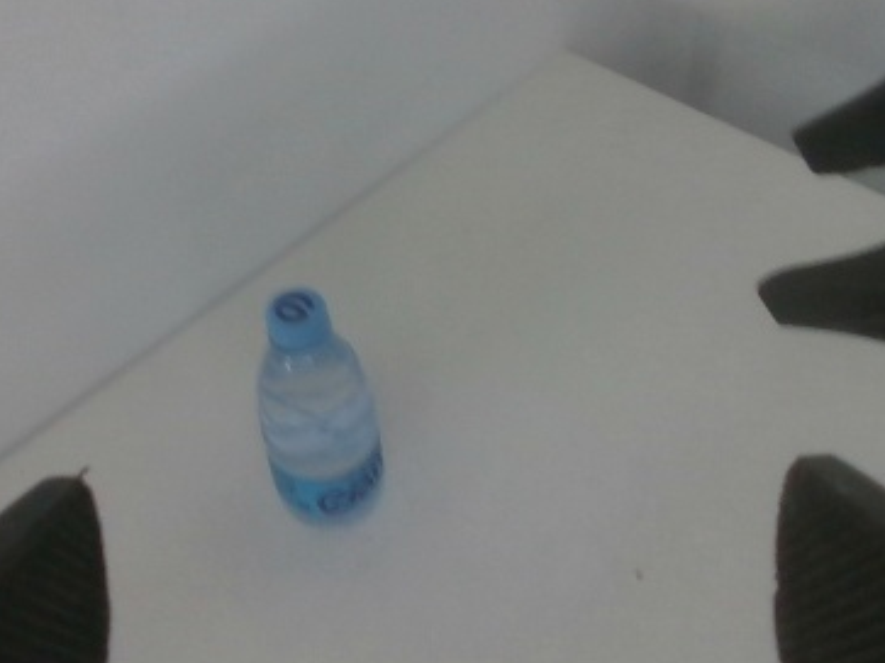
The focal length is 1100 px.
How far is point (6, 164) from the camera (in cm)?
59.9
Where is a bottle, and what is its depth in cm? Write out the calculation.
Pixel: (313, 391)
Edges: (259, 417), (369, 395)
Size in pixels = sqrt((369 - 259)**2 + (417 - 395)**2) = 112 px
Real size ~ 5.9 cm
Depth = focal length * real size / size in pixels = 1100 * 5.9 / 112 = 57.9 cm
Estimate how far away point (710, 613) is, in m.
0.600
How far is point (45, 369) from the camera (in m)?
0.699
